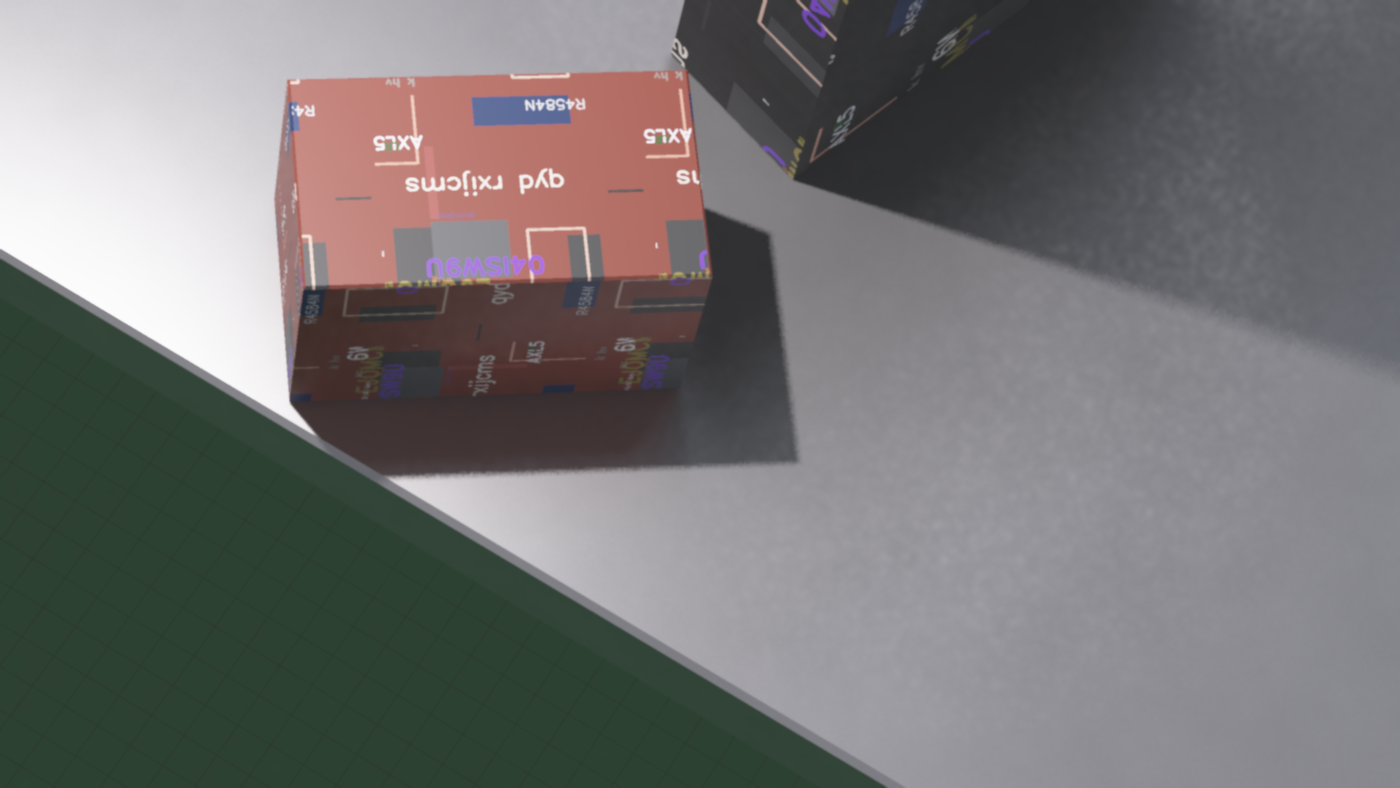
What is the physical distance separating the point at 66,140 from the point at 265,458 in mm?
964

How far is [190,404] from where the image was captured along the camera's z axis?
1.38m

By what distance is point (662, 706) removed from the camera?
231.7cm

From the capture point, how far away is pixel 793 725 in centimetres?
133.9

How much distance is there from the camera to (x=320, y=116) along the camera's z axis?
1.32m

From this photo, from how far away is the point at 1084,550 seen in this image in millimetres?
1375

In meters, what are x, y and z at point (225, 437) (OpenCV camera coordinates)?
(-0.237, 0.022, 2.351)

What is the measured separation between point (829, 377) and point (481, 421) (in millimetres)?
105

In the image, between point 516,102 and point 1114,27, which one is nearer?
point 516,102

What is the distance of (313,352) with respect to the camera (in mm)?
1334

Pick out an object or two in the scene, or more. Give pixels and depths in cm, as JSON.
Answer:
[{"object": "box", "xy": [489, 234], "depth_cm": 131.4}]

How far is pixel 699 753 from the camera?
7.575 ft

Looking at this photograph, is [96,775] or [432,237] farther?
[96,775]

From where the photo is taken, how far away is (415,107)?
52.30 inches

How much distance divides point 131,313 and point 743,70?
0.20 meters

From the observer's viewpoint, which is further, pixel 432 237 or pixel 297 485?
pixel 297 485

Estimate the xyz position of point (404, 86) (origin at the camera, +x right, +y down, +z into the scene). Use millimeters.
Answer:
(-84, -87, 1331)

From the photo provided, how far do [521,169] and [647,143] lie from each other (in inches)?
1.47
